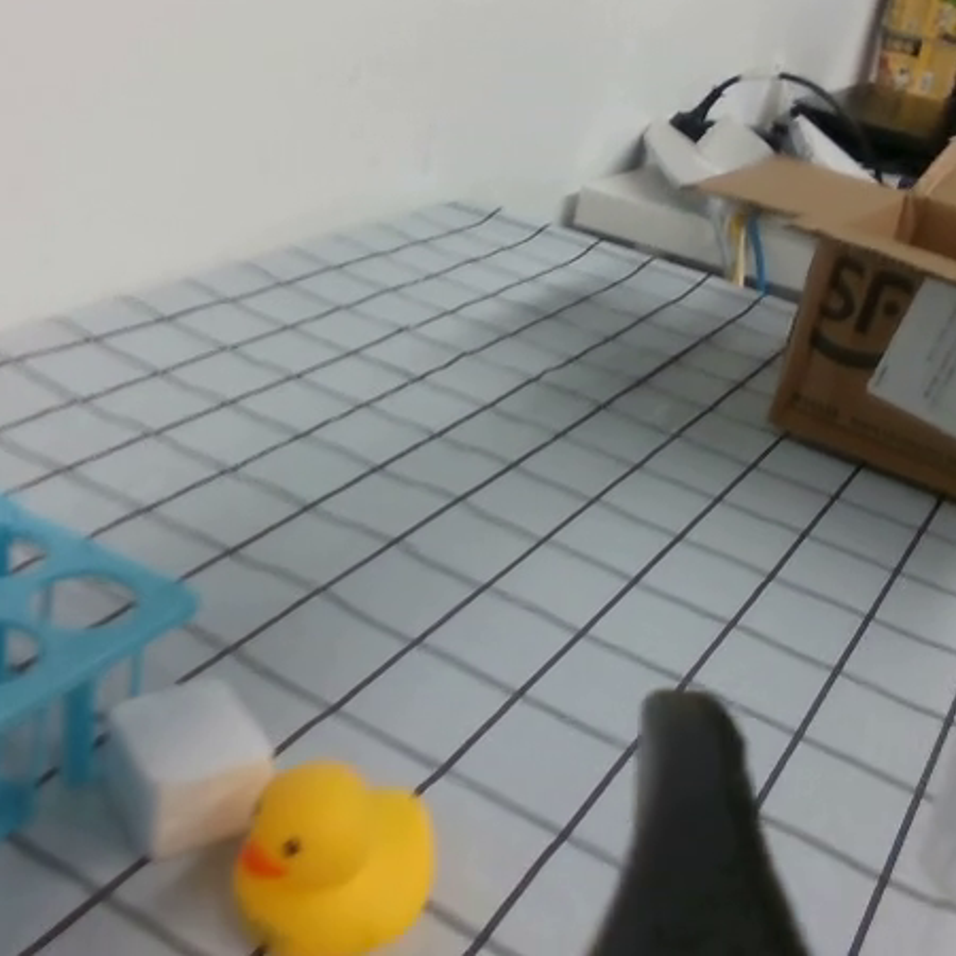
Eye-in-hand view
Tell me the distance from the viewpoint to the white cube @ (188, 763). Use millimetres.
316 millimetres
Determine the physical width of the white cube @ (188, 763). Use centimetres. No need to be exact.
5 centimetres
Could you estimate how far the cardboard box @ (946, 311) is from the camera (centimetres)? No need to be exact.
58 centimetres
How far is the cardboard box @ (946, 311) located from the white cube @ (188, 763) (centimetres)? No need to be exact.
41 centimetres
